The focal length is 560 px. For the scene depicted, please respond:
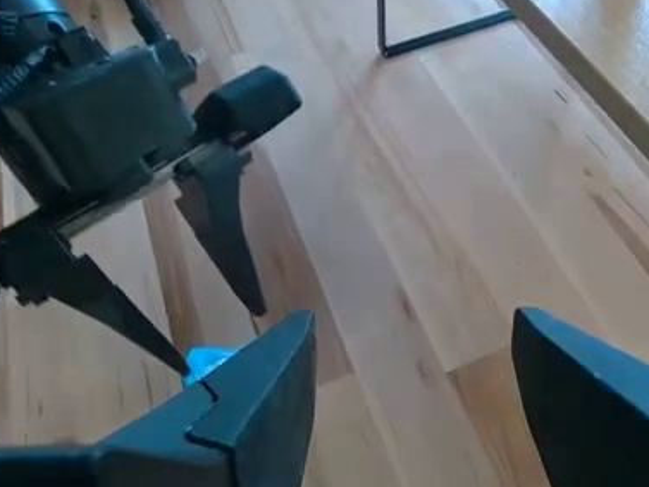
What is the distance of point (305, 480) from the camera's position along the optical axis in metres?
0.270

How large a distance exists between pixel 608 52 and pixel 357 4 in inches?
11.77

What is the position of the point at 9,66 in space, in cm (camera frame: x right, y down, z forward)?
(-10.7, -6.0, 19.7)

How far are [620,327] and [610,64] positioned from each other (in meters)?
0.156

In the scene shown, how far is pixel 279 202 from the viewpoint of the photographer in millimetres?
360

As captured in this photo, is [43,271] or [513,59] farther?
[513,59]

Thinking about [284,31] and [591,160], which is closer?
[591,160]

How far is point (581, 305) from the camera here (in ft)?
0.985

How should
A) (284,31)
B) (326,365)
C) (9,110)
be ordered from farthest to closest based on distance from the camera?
1. (284,31)
2. (326,365)
3. (9,110)

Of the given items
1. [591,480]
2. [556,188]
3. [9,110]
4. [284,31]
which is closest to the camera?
[591,480]

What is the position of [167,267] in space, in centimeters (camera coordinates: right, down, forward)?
(-9.3, 1.4, 34.2)

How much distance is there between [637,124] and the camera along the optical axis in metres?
0.186

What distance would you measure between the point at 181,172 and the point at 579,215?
0.236 metres

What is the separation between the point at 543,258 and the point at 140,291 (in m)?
0.237

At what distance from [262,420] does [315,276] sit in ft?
0.851

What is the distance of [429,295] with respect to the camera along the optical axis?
0.314 meters

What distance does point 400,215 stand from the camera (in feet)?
1.131

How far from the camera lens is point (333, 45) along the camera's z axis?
1.429ft

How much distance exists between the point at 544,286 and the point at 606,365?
0.816 feet

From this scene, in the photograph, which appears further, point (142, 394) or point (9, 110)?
point (142, 394)

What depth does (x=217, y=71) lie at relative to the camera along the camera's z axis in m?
0.432

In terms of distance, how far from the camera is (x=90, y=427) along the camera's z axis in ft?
0.968

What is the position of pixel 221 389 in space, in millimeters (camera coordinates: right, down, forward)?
(-13, 19, 72)
